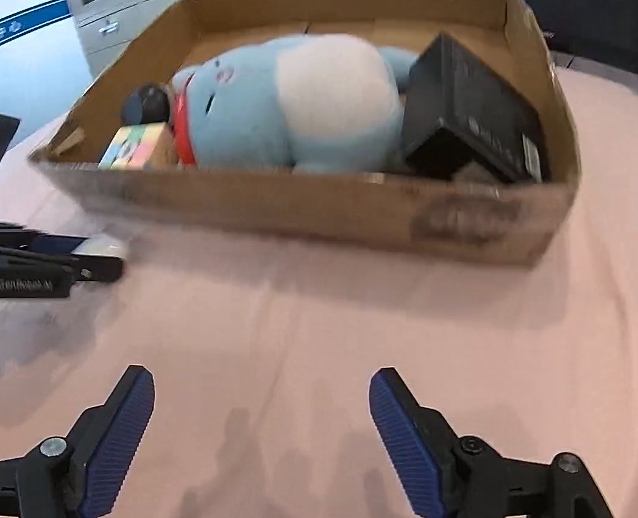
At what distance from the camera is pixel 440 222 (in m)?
0.202

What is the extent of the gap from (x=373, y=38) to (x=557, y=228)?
12.67 inches

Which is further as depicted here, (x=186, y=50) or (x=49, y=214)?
(x=186, y=50)

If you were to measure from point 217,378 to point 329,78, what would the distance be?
196 mm

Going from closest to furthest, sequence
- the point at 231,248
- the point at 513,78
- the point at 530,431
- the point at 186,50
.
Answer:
the point at 530,431 < the point at 231,248 < the point at 513,78 < the point at 186,50

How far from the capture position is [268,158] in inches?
9.45

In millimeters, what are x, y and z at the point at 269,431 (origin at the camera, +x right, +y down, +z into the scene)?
(-22, 82, 164)

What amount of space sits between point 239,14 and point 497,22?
345 mm

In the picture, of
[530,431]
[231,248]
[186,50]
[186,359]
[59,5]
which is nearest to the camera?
[530,431]

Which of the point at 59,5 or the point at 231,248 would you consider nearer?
the point at 231,248

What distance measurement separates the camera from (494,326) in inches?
7.79

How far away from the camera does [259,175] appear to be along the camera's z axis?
20.3 centimetres

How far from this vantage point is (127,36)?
1.148 meters

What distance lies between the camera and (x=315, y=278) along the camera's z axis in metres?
0.237

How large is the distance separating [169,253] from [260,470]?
17.9 cm

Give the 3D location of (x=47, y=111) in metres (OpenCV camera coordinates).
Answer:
(-1.128, -0.652, 1.197)

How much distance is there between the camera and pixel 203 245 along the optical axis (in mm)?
271

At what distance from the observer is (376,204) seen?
0.664 feet

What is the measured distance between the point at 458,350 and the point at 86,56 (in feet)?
5.881

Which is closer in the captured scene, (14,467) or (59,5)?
(14,467)

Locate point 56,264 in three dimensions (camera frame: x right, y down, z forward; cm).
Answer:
(-15.0, 0.2, 17.7)

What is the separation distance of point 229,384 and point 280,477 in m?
0.058

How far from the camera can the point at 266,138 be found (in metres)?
0.232
